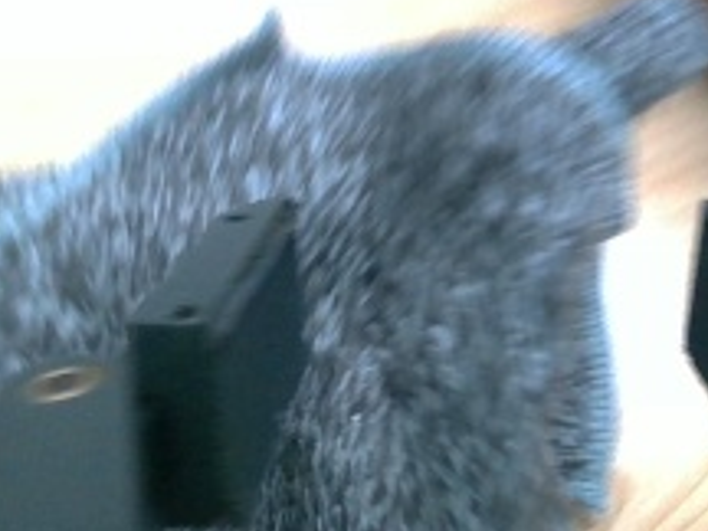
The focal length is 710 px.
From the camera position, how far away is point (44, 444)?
70 mm

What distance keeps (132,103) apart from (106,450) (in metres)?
0.138

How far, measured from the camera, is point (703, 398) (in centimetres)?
15.0

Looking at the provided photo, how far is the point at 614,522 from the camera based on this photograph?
0.138 m

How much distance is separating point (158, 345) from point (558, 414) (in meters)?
0.087

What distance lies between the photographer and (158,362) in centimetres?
7.7

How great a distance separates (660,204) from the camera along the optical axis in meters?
0.178

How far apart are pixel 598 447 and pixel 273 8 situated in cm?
14.8

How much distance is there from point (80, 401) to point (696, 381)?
0.130m

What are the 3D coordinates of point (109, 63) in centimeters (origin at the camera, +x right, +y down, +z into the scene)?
(-6.3, -5.3, 19.6)

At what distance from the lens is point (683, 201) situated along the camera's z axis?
17.8 centimetres

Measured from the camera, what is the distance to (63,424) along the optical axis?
7.2cm

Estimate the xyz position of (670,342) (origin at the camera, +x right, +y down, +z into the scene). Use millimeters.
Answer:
(74, 18, 158)

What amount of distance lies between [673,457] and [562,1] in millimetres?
142

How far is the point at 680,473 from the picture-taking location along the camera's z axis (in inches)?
5.64

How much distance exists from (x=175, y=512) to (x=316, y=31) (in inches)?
6.15

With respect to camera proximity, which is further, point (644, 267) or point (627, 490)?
point (644, 267)

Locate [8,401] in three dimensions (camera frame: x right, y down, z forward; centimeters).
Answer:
(-3.4, 1.3, 7.6)

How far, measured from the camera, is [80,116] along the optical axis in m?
0.187
